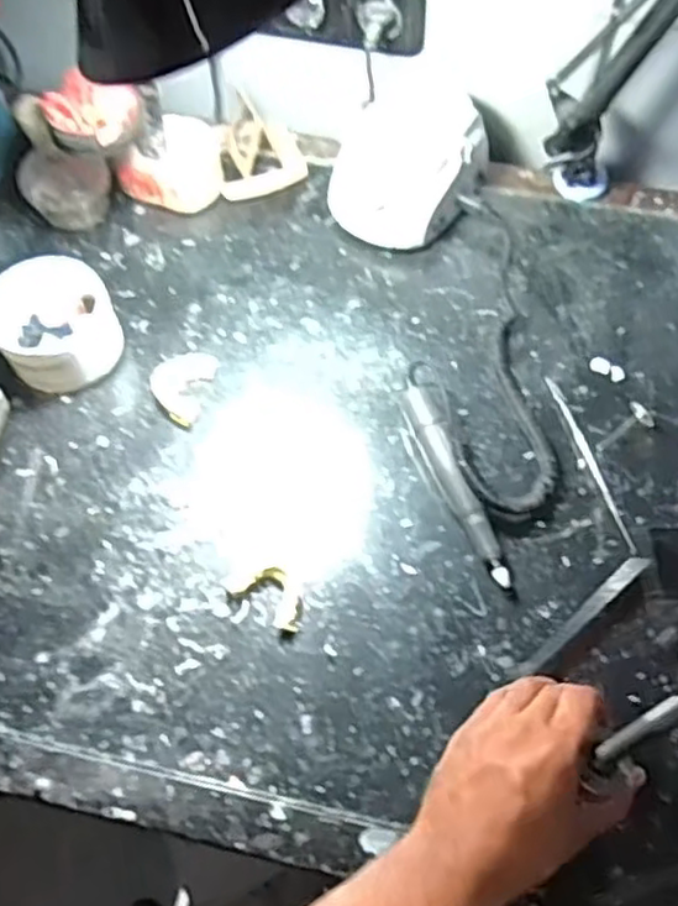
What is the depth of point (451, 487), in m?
0.616
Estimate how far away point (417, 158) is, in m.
0.722
